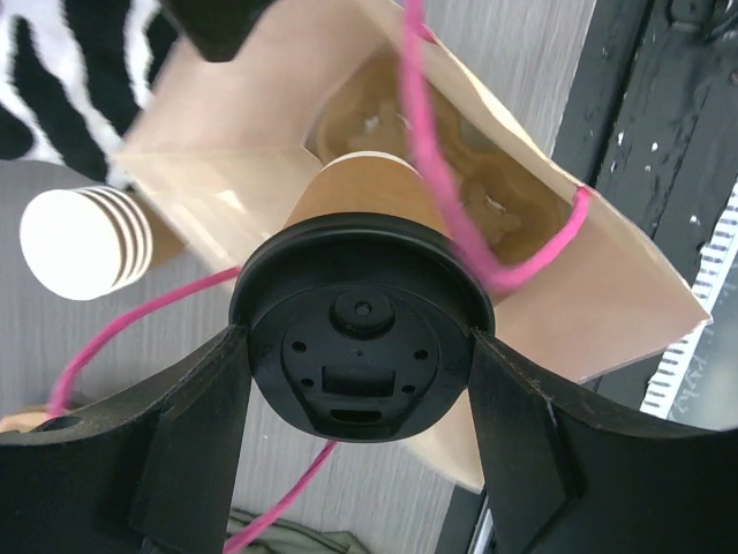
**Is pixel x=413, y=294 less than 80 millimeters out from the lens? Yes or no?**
no

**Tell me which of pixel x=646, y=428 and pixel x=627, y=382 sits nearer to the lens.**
pixel x=646, y=428

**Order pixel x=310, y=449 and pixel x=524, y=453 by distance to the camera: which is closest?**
pixel x=524, y=453

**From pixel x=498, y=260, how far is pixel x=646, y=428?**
about 363 millimeters

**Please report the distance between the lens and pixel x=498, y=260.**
about 418 millimeters

